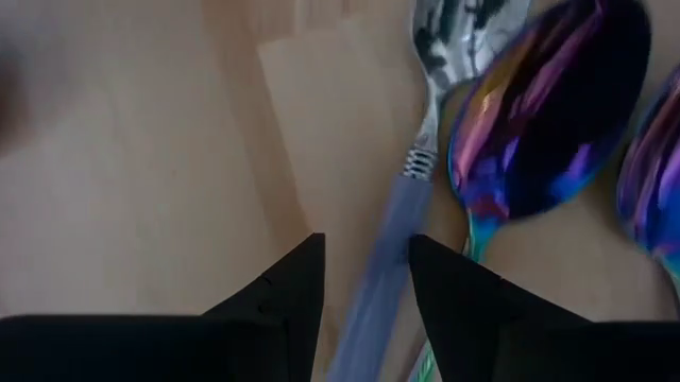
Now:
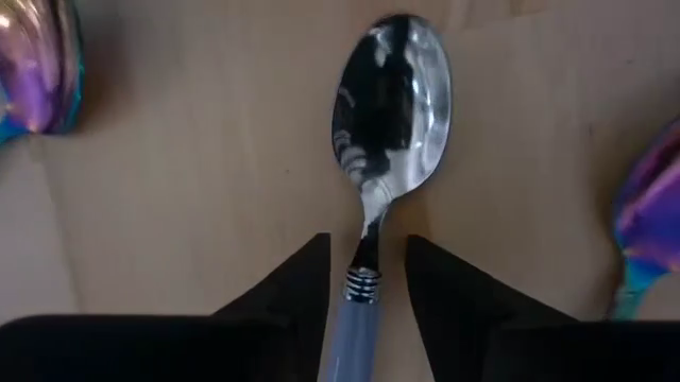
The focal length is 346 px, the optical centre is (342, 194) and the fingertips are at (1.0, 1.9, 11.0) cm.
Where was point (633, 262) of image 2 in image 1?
[475, 218]
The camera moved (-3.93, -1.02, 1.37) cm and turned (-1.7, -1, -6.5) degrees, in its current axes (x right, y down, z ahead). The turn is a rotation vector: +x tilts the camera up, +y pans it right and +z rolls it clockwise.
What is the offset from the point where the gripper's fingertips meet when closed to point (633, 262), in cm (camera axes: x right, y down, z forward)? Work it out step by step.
Match in image 1: (475, 218)
Lens distortion: small
Corrected for the turn = (475, 218) rotated by (1.7, 1, 6.5) degrees = (479, 223)
Parallax in x = 479 - 633 = -154 px
Pixels from centre = 479 - 342 = 137 px
Depth = (focal length * move right - pixels from centre * move ahead) / parallax = (346 * (-3.93) - 137 * 1.37) / (-154) = (-1359.78 - 187.69) / (-154) = -1547.47 / (-154) = 10.0 cm
Right of the camera = (x - centre x) * depth / focal length = (633 - 342) * 10.0 / 346 = 8.4 cm
Down from the camera = (y - centre y) * depth / focal length = (262 - 194) * 10.0 / 346 = 2.0 cm
Offset = (right, down, depth) - fingertips = (8.4, 2.0, 10.0) - (1.0, 1.9, 11.0) = (7.4, 0.1, -1.0) cm
Is that point where the fingertips would close? no
